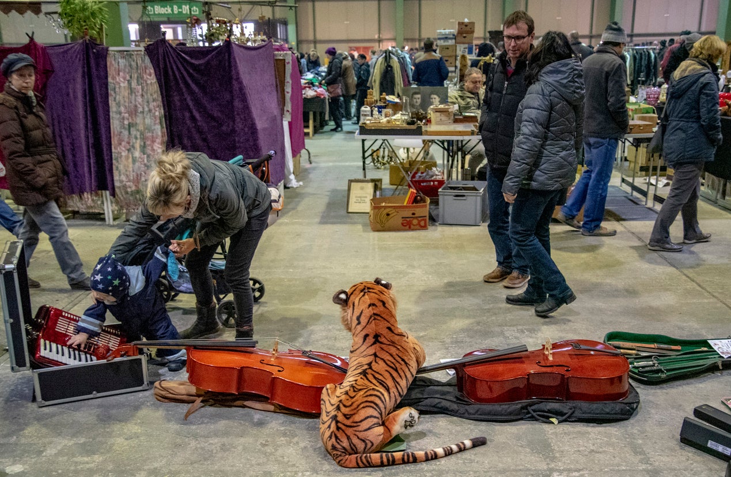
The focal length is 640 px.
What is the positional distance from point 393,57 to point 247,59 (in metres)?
5.91

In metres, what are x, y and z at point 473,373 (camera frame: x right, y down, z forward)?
(0.53, 0.65, 3.10)

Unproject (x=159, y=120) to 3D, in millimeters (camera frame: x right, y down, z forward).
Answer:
(-2123, -1216, 6578)

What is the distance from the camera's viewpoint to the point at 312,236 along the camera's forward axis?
6.35m

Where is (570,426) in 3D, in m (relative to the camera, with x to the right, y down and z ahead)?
(0.96, 0.88, 2.99)

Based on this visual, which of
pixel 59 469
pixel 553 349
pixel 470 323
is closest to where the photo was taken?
pixel 59 469

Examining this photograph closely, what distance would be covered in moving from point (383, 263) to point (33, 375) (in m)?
2.92

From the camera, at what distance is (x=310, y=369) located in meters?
3.18

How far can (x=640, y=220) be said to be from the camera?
259 inches

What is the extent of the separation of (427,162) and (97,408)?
16.7 feet

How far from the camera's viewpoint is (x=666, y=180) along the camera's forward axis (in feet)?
26.9

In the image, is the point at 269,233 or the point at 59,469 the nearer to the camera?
the point at 59,469

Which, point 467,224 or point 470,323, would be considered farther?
point 467,224

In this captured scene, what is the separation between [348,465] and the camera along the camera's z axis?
2682mm

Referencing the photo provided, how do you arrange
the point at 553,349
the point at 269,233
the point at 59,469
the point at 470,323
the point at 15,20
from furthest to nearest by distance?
the point at 15,20, the point at 269,233, the point at 470,323, the point at 553,349, the point at 59,469

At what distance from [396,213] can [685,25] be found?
73.2ft

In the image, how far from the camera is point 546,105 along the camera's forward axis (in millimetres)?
3891

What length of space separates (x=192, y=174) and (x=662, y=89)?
8441mm

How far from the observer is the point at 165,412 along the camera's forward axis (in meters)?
3.22

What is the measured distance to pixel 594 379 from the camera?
303 cm

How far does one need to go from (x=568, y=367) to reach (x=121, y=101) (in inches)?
208

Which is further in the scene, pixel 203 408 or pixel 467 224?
pixel 467 224

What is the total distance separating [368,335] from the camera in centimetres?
300
